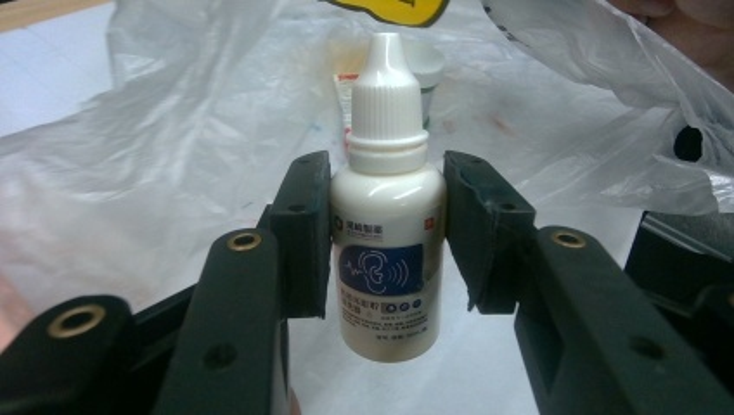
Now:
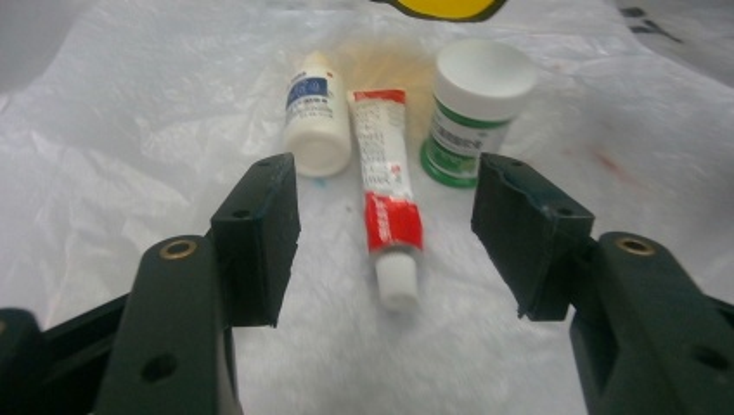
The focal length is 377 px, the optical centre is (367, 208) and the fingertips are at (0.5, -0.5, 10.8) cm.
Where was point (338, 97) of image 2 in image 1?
[329, 78]
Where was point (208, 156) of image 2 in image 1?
[253, 113]
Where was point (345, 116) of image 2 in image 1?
[332, 89]
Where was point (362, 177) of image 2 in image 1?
[342, 126]
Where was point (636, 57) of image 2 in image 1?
[529, 62]
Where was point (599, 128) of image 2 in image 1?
[498, 105]
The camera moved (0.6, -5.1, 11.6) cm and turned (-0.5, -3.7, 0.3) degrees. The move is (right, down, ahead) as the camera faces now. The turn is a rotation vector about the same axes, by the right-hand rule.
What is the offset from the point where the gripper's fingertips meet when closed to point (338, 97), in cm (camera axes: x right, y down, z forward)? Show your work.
Match in image 1: (329, 78)
Lens distortion: small
Without the rotation = (329, 78) rotated by (0.5, 3.7, -0.3) degrees = (353, 75)
Parallax in y = 75 - 97 = -22 px
Pixels from centre = 75 - 208 = -133 px
Depth = (focal length * move down - pixels from centre * move ahead) / parallax = (377 * (-5.1) - (-133) * 11.6) / (-22) = (-1922.7 - (-1542.8)) / (-22) = -379.9 / (-22) = 17.3 cm
Right of the camera = (x - centre x) * depth / focal length = (338 - 367) * 17.3 / 377 = -1.3 cm
Down from the camera = (y - centre y) * depth / focal length = (97 - 208) * 17.3 / 377 = -5.1 cm
Offset = (right, down, depth) - fingertips = (-1.3, -5.1, 17.3) - (0.5, -0.5, 10.8) = (-1.8, -4.6, 6.5) cm
Between the fingers? no
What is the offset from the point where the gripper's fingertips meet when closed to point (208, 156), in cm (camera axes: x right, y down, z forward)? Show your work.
Match in image 1: (253, 113)
Lens distortion: small
Without the rotation = (253, 113) rotated by (0.5, 3.7, -0.3) degrees = (278, 112)
Parallax in x = 278 - 208 = 70 px
Pixels from centre = 278 - 367 = -89 px
Depth = (focal length * move right - pixels from centre * move ahead) / parallax = (377 * 0.6 - (-89) * 11.6) / 70 = (226.2 - (-1032.4)) / 70 = 1258.6 / 70 = 18.0 cm
Right of the camera = (x - centre x) * depth / focal length = (208 - 367) * 18.0 / 377 = -7.6 cm
Down from the camera = (y - centre y) * depth / focal length = (156 - 208) * 18.0 / 377 = -2.5 cm
Offset = (right, down, depth) - fingertips = (-7.6, -2.5, 18.0) - (0.5, -0.5, 10.8) = (-8.1, -2.0, 7.2) cm
Between the fingers? no
